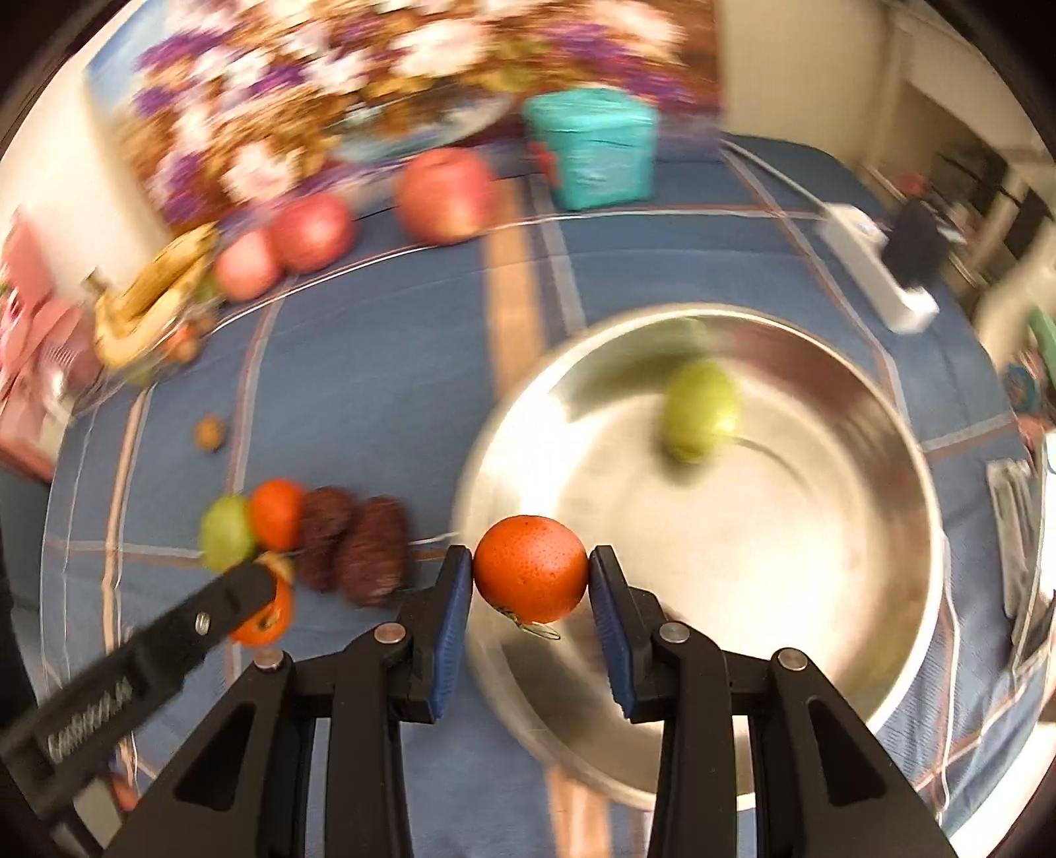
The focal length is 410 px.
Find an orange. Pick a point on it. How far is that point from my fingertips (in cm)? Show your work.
Where the fingertips would meet: pixel (529, 565), depth ≈ 12.9 cm
Orange: pixel (529, 564), depth ≈ 10.5 cm
Forward = object depth - fingertip depth = 10.5 - 12.9 = -2.4 cm
Right of the fingertips ≈ 0.0 cm
Down from the fingertips ≈ -0.7 cm
Total distance = √(forward² + right² + down²) = √((-2.4)² + 0.0² + (-0.7)²) = 2.5 cm
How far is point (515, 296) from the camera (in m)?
0.232
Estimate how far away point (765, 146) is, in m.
0.292
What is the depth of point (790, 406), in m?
0.181
